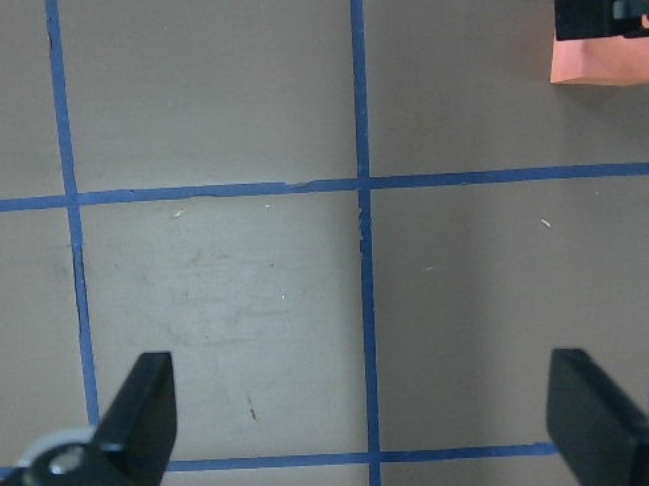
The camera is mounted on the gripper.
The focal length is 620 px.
Input: Estimate how far from the lens the point at column 599, row 361 is. Measure in centimetres.
Output: 52.8 cm
Input: What is the depth value of the point at column 624, row 386? Measure in centimetres.
Output: 53.1 cm
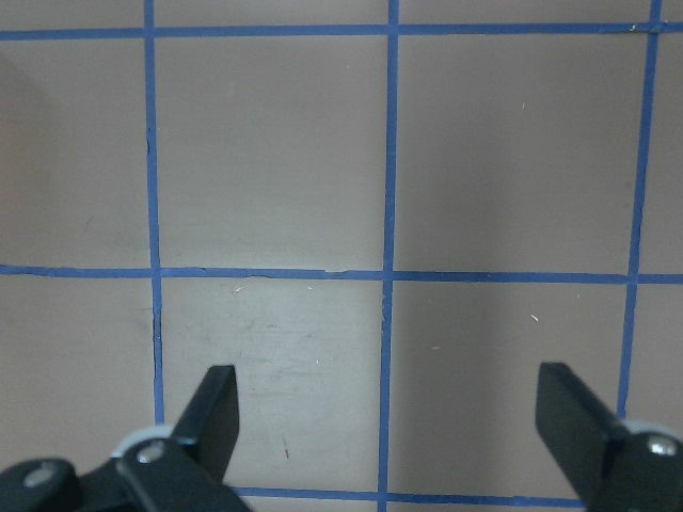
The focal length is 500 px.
Input: Estimate how far from the lens the point at column 593, row 466 is. Measure in centimetres.
Output: 10.9 cm
Input: What is the depth value of the point at column 457, row 51? Measure in centimetres.
Output: 47.7 cm
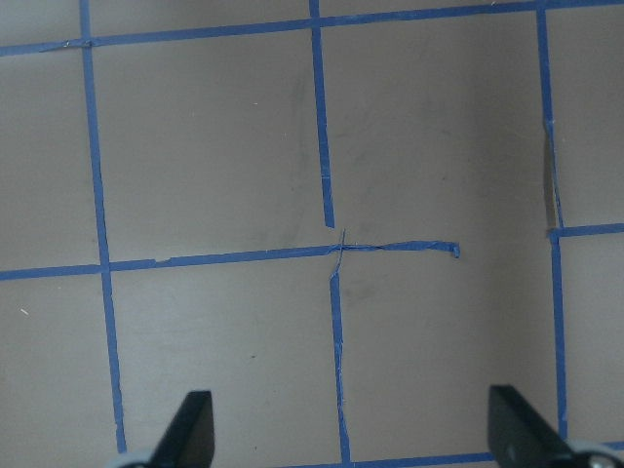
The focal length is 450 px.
Input: Estimate how far from the lens the point at column 444, row 443 is. Measure in centimetres.
Output: 50.5 cm
Input: What is the depth value of the point at column 432, row 115? Measure in centimetres.
Output: 47.8 cm
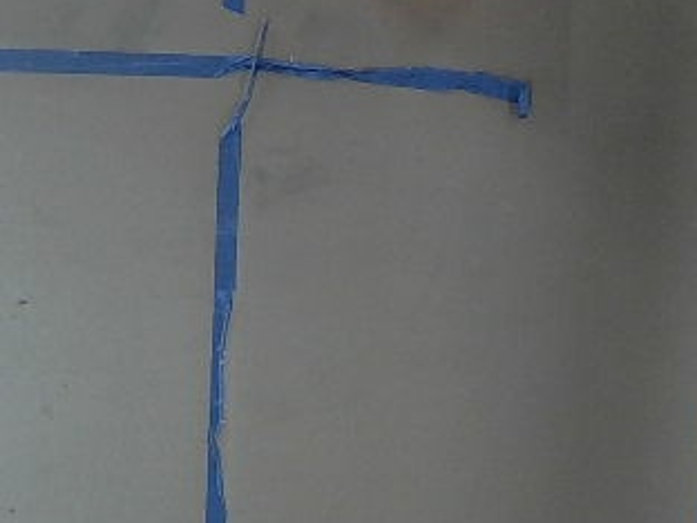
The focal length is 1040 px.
Input: Estimate how far from the lens the point at column 242, row 168 is. Measure in centimetres.
Output: 47.8 cm
Input: What is the depth value of the point at column 61, row 23? Measure in centimetres.
Output: 46.0 cm
